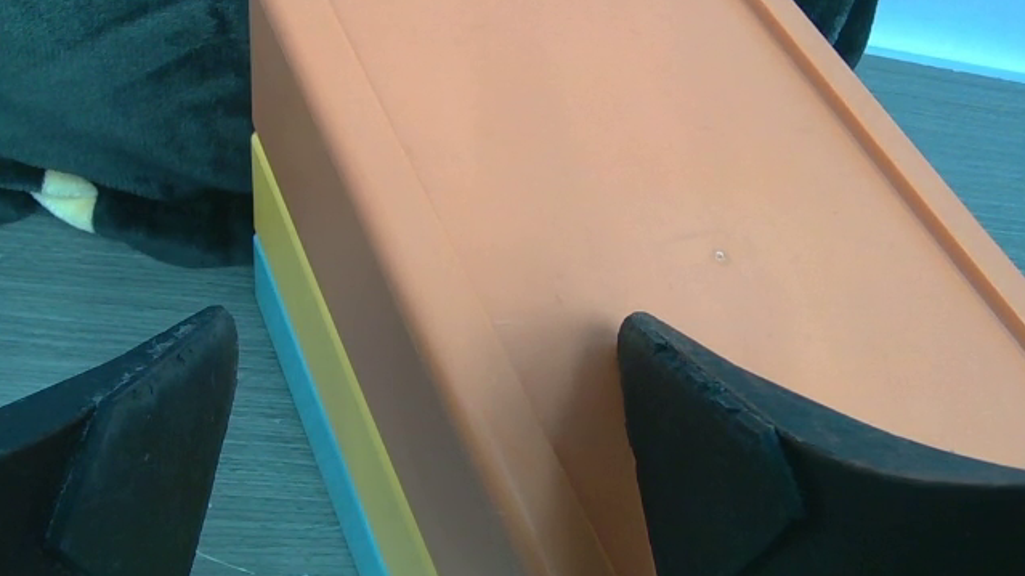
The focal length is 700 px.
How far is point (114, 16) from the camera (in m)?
0.266
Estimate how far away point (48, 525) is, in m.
0.077
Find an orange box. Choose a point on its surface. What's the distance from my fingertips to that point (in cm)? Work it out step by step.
Where the fingertips would meet: at (419, 330), depth ≈ 14.9 cm
Orange box: at (579, 141), depth ≈ 17.3 cm
Ahead = object depth - fingertip depth = 17.3 - 14.9 = 2.4 cm
Right of the fingertips ≈ 4.0 cm
Down from the fingertips ≈ -4.4 cm
Total distance = √(ahead² + right² + down²) = √(2.4² + 4.0² + (-4.4)²) = 6.4 cm
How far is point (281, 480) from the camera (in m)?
0.322
